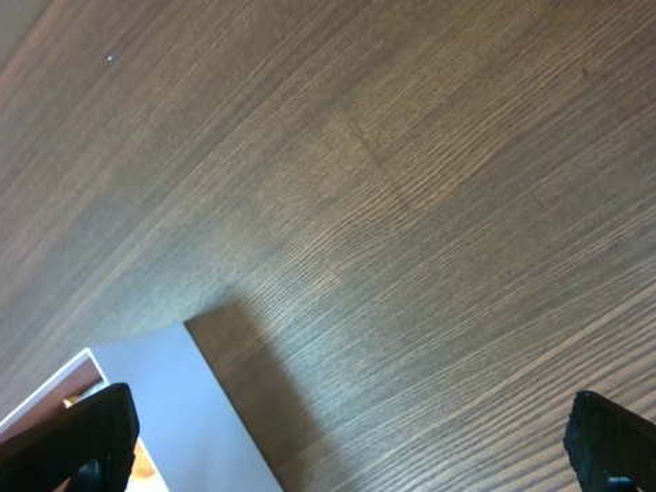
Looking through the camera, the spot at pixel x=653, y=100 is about 24.8cm away.
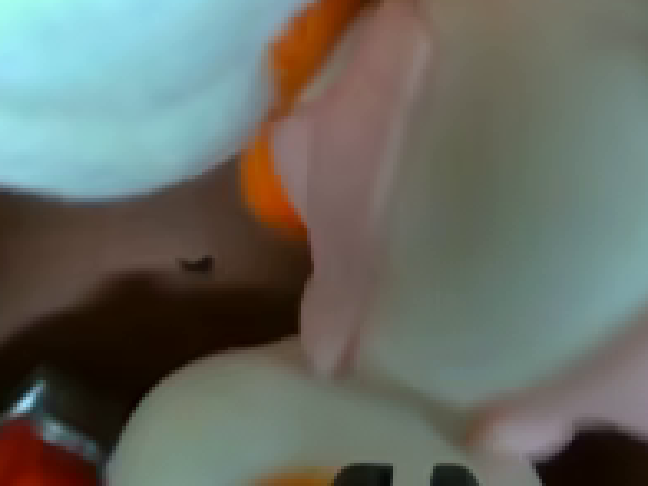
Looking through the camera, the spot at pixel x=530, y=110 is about 10.0cm away.
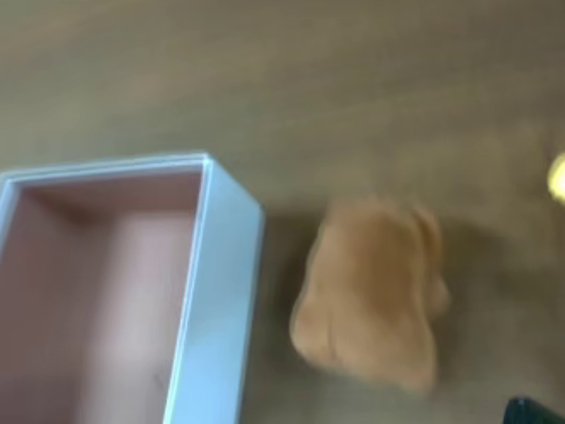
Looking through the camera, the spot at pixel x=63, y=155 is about 54.1cm away.
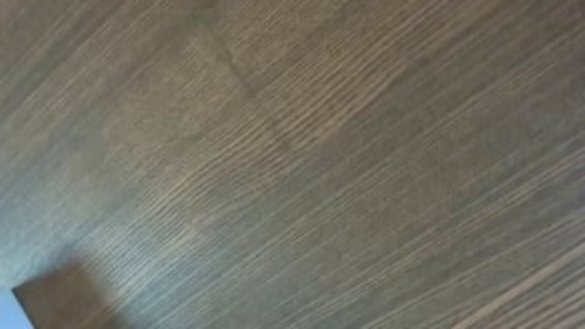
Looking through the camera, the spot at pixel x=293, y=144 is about 31.1cm away.
